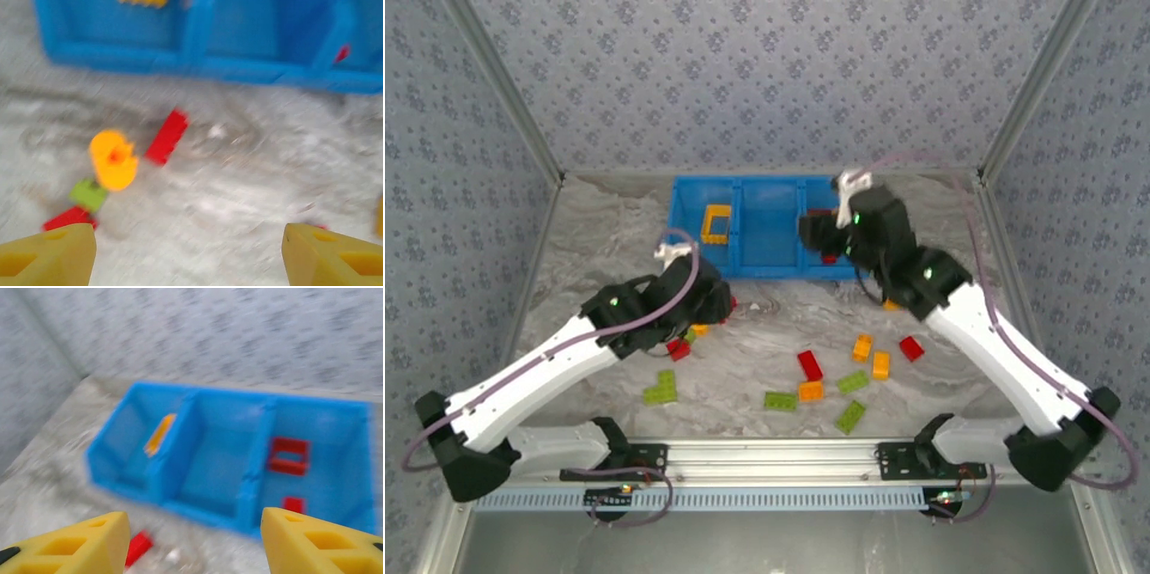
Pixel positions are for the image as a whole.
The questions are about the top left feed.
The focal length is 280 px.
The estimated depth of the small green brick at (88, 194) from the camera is 27.0 centimeters.
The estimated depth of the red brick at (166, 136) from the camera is 29.9 centimeters.
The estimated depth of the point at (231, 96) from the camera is 36.2 centimeters.
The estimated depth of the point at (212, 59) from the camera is 30.3 centimeters.
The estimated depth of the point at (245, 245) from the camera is 32.4 centimeters.
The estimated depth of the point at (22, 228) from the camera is 27.9 centimeters.
